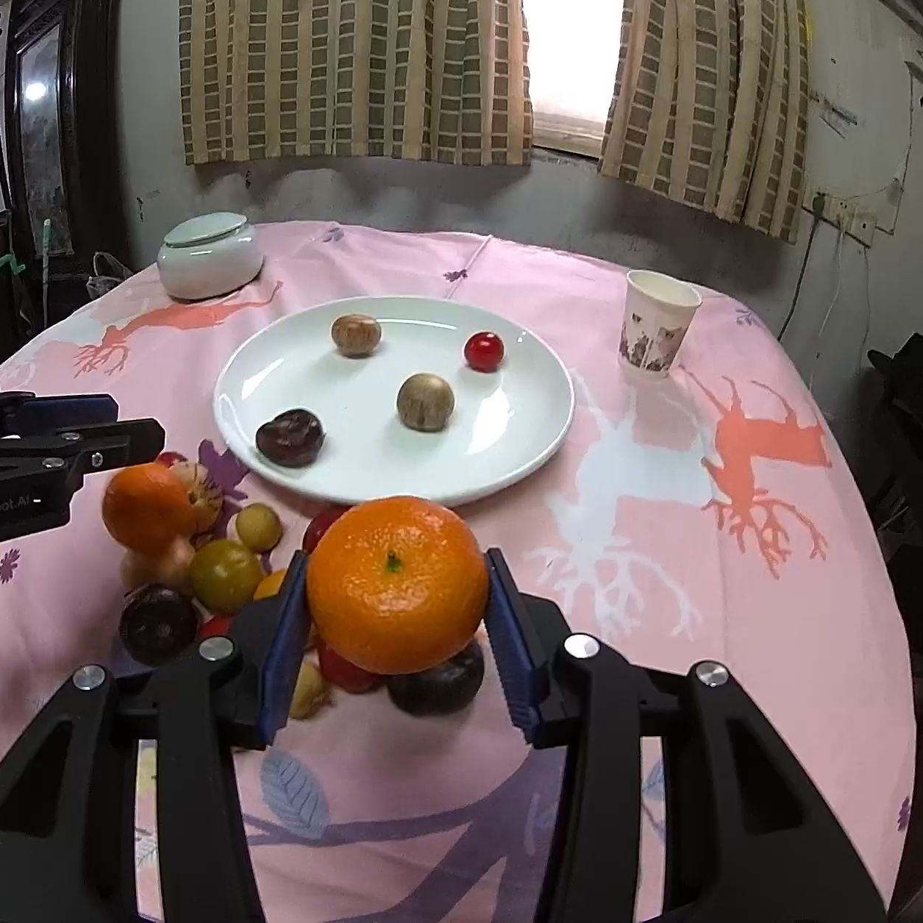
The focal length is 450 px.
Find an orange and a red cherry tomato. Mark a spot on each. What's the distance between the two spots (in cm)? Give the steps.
Orange: pixel (396, 572), depth ~ 9.4 cm
Red cherry tomato: pixel (486, 350), depth ~ 35.0 cm
Difference across the image ~ 12.5 cm
Depth difference = 35.0 - 9.4 = 25.6 cm
Total distance = sqrt(difference across the image**2 + depth difference**2) = sqrt(12.5**2 + 25.6**2) = 28.5 cm
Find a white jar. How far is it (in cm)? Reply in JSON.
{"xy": [208, 257], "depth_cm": 45.9}
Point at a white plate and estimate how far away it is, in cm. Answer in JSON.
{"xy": [510, 420], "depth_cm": 31.7}
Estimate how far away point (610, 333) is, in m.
0.417
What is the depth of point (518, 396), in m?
0.334
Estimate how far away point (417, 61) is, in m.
0.636
